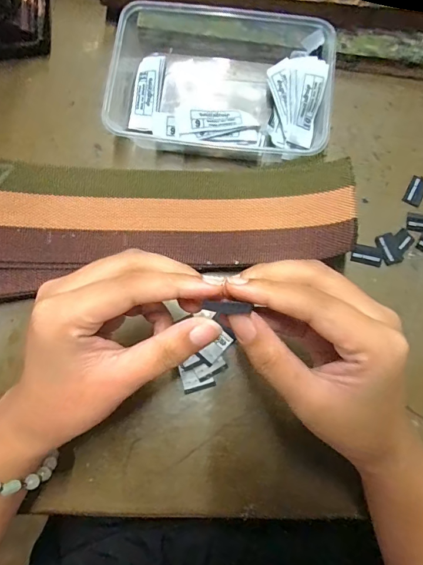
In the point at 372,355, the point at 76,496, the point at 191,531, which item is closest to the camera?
the point at 372,355

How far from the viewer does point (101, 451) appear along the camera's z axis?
280mm

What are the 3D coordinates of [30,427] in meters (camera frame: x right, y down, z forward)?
(-0.094, 0.075, 0.201)

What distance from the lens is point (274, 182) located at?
303 mm

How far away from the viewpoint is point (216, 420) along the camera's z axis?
0.931ft

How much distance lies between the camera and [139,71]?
334 millimetres

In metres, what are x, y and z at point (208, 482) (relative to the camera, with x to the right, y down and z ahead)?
(-0.002, 0.144, 0.276)

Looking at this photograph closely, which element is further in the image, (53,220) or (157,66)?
(157,66)

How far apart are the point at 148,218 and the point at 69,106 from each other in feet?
0.433

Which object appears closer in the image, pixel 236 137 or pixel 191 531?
pixel 236 137

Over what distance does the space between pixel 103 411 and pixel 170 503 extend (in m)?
0.129

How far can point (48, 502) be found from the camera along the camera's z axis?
0.273 meters

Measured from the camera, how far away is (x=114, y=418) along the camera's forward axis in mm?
286

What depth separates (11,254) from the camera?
0.287 metres

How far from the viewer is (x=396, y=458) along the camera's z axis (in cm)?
19.9

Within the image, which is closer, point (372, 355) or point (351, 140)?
point (372, 355)

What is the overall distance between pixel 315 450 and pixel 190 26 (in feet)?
1.149

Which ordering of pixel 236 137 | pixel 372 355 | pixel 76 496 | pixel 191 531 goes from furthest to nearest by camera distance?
pixel 191 531
pixel 236 137
pixel 76 496
pixel 372 355

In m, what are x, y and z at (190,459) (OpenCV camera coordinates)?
(-0.015, 0.128, 0.278)

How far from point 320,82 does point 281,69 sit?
36mm

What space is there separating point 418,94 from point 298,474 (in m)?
0.327

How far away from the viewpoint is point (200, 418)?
28.4cm

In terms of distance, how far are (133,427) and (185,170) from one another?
208mm
